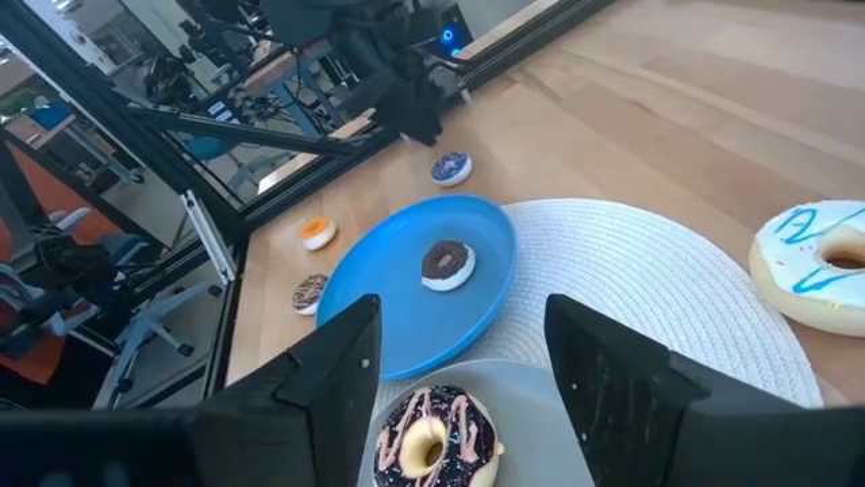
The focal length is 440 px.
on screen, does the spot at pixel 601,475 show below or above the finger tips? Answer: The spot at pixel 601,475 appears below the finger tips in the shot.
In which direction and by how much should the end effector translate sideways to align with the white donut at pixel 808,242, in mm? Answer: 199 mm to the right, roughly.
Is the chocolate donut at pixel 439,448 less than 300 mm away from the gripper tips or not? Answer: Yes.
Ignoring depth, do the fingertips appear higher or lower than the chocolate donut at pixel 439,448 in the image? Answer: In the image, the fingertips appear higher than the chocolate donut at pixel 439,448.
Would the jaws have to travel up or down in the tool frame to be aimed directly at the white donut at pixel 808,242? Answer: In the gripper's frame, pointing straight at the white donut at pixel 808,242 requires the gripper to move down.
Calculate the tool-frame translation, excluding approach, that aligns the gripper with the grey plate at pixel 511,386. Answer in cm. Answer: Aligning the claw with the grey plate at pixel 511,386 in the gripper's own frame takes 4.1 cm to the right and 13.5 cm down.
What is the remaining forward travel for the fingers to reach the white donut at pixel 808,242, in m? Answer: Roughly 0.132 m.
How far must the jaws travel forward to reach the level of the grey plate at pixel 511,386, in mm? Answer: Roughly 144 mm ahead of the tips.
